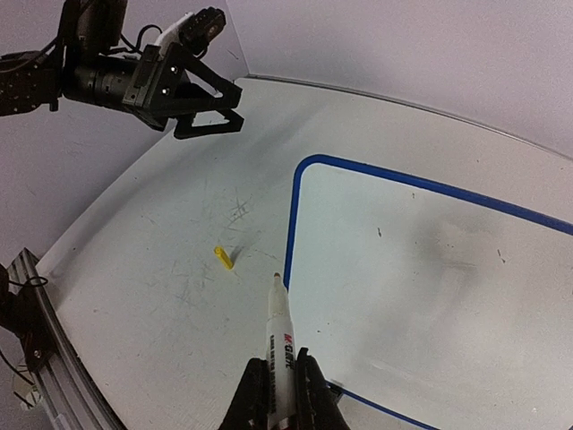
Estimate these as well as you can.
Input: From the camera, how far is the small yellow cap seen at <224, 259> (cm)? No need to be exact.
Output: 39
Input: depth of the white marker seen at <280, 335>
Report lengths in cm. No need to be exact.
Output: 10
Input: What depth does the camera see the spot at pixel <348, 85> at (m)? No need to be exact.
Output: 0.67
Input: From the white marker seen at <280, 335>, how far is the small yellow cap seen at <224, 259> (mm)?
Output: 298
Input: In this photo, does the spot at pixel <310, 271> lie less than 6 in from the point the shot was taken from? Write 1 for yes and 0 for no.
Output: 0
